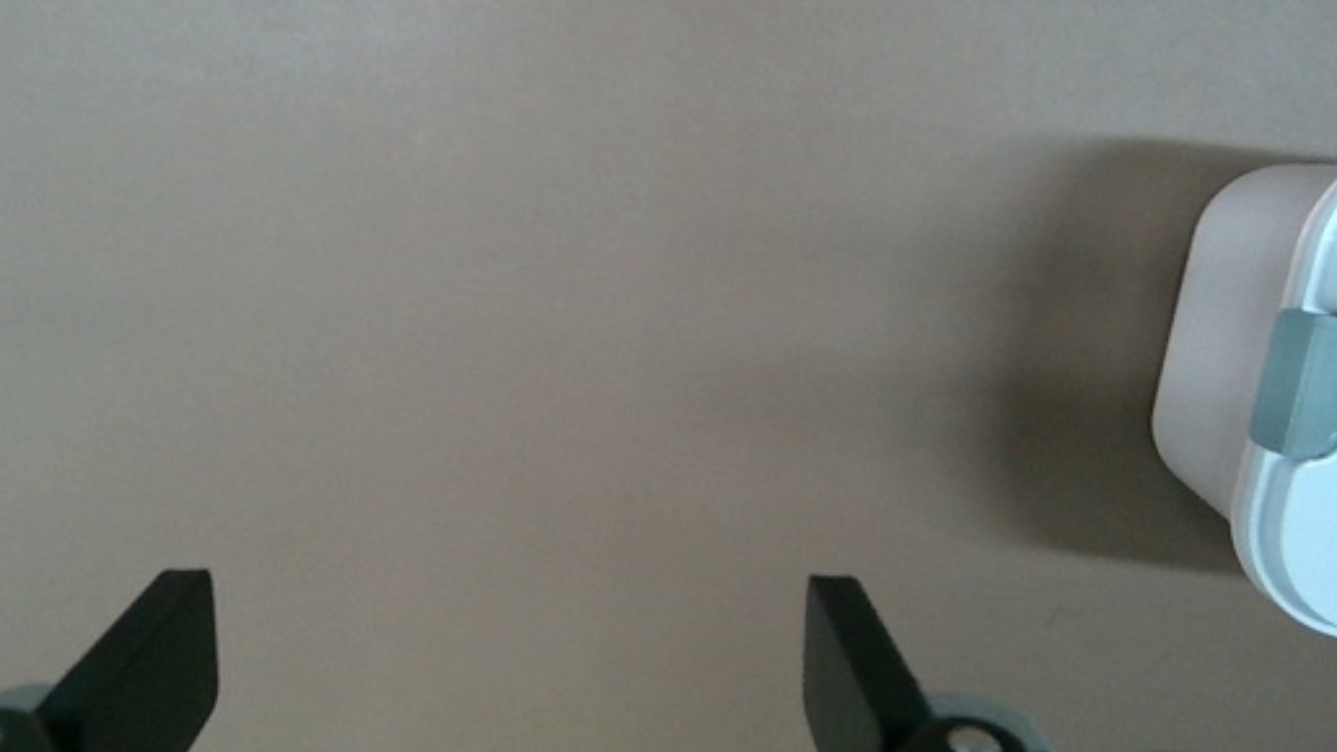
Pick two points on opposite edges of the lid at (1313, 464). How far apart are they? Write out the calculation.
True span ≈ 19.6 cm
Edge pixels: (1313, 211), (1313, 626)
Span in the image = 626 − 211 = 415 px
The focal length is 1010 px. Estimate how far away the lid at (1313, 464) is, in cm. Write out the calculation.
Distance from the camera = focal length × true span ÷ span in the image = 1010 × 19.6 ÷ 415 = 47.7 cm
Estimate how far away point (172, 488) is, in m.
0.641
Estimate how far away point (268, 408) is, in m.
0.629
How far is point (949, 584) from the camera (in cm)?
61.7
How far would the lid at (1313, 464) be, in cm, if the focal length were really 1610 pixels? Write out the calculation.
Distance from the camera = focal length × true span ÷ span in the image = 1610 × 19.6 ÷ 415 = 76.0 cm
